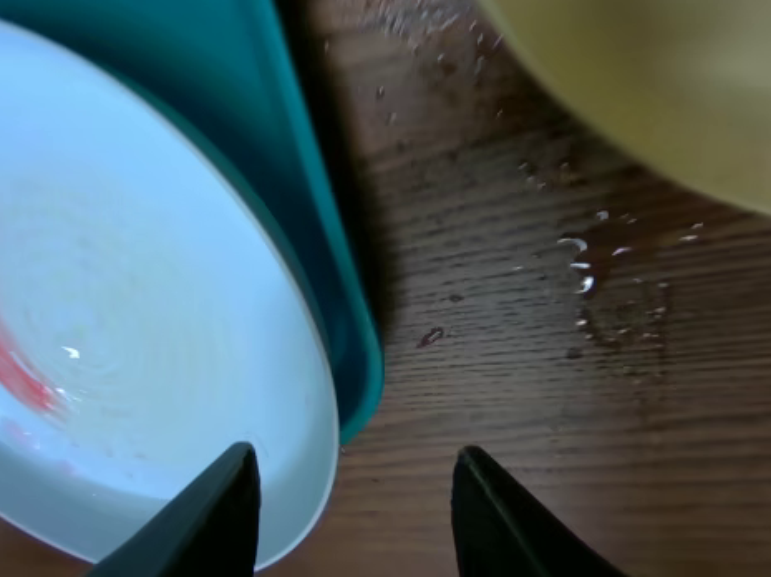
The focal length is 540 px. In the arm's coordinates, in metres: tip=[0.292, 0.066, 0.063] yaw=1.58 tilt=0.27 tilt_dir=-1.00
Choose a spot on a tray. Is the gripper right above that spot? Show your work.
Tray: at (322, 229)
Spot straight below the gripper: (411, 270)
Offset right in the picture ≈ -0.023 m
Offset up in the picture ≈ 0.014 m
Picture right, in the arm's axes = (cos(yaw), sin(yaw)) = (cos(1.58), sin(1.58)) = (-0.009, 1.000)
Picture up, in the arm's axes = (-sin(yaw), cos(yaw)) = (-1.000, -0.009)
Move = offset right × picture right + offset up × picture up = -0.023 × (-0.009, 1.000) + 0.014 × (-1.000, -0.009) = (-0.014, -0.023) m
New position = tip + move = (0.292, 0.066) + (-0.014, -0.023) = (0.278, 0.043) m
Distance to move = √((-0.014)² + (-0.023)²) = 0.027 m
Lined up (within 0.02 m)? 0.027 ≥ 0.02, so no
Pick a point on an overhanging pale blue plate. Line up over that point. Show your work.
Overhanging pale blue plate: at (45, 264)
Spot straight below the gripper: (411, 270)
Offset right in the picture ≈ -0.115 m
Offset up in the picture ≈ -0.008 m
Picture right, in the arm's axes = (cos(yaw), sin(yaw)) = (cos(1.58), sin(1.58)) = (-0.009, 1.000)
Picture up, in the arm's axes = (-sin(yaw), cos(yaw)) = (-1.000, -0.009)
Move = offset right × picture right + offset up × picture up = -0.115 × (-0.009, 1.000) + (-0.008) × (-1.000, -0.009) = (0.009, -0.115) m
New position = tip + move = (0.292, 0.066) + (0.009, -0.115) = (0.301, -0.049) m
Distance to move = √(0.009² + (-0.115)²) = 0.115 m
Lined up to begin with (within 0.02 m)? 0.115 ≥ 0.02, so no
